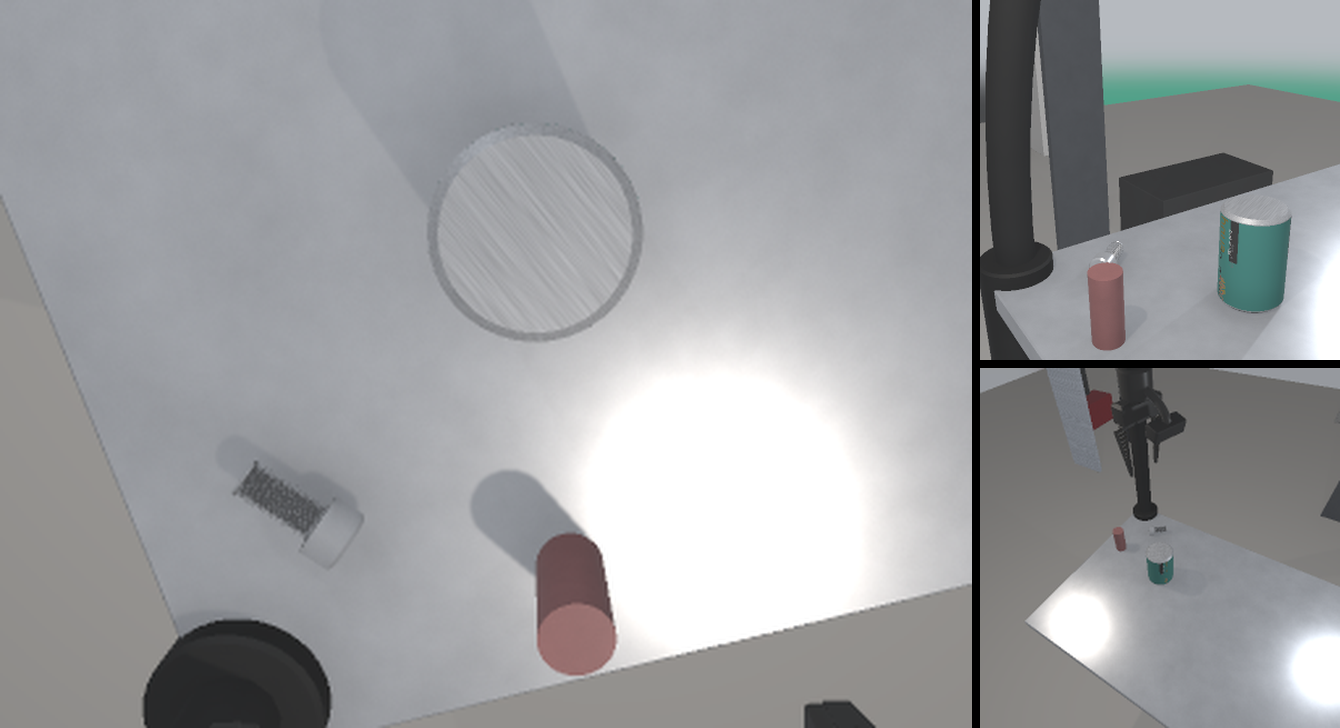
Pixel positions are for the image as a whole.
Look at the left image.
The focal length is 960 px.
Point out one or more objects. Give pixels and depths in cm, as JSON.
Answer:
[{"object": "can", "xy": [535, 232], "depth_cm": 32.6}, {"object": "cylinder", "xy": [574, 606], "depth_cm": 38.9}, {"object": "bolt", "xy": [305, 517], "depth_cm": 44.5}]

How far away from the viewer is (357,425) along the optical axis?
458mm

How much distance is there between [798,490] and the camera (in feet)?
1.49

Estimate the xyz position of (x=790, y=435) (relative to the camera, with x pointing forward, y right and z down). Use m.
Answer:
(0.449, 0.146, 0.035)

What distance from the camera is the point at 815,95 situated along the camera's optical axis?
41.7cm

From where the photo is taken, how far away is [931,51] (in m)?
0.41

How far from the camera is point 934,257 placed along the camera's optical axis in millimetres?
429

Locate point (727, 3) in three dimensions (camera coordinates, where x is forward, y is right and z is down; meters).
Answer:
(0.411, 0.103, -0.153)

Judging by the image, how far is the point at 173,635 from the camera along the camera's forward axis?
142.1cm

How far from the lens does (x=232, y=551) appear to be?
0.47 metres

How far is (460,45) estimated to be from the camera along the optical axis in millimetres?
420

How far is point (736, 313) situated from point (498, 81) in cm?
14.8

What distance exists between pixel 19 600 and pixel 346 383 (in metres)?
1.19
